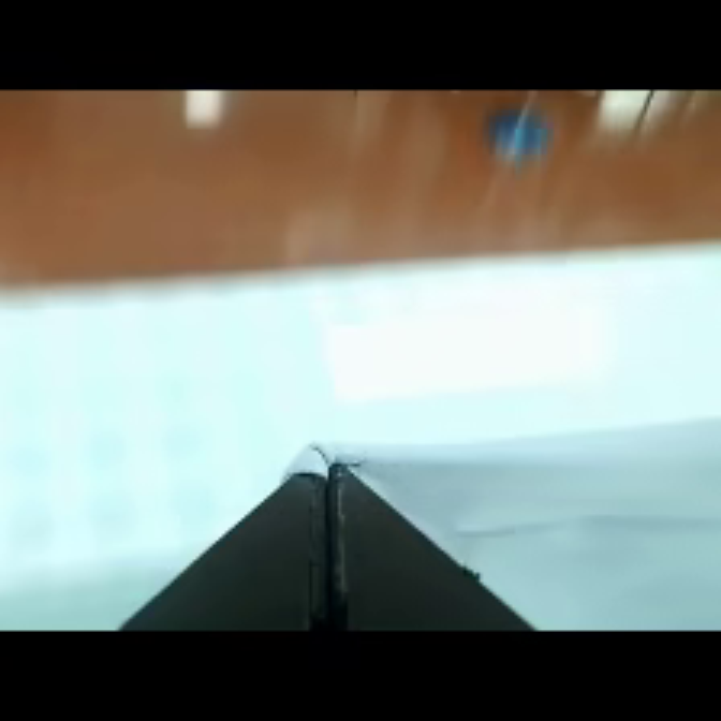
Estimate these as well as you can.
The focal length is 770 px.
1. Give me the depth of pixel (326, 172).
1.017 m or so.
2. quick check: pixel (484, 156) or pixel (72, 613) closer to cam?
Pixel (72, 613) is nearer the lens.
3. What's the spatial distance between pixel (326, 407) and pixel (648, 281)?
About 0.503 m apart.
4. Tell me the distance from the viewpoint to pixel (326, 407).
Estimated at 0.836 m.
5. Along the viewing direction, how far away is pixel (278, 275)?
Depth: 0.949 m.
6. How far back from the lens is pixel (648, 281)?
The camera is 1.041 m from pixel (648, 281).
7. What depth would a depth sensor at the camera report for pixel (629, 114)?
Pixel (629, 114) sits about 1.090 m away.
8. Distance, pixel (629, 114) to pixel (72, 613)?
Looks like 0.959 m.
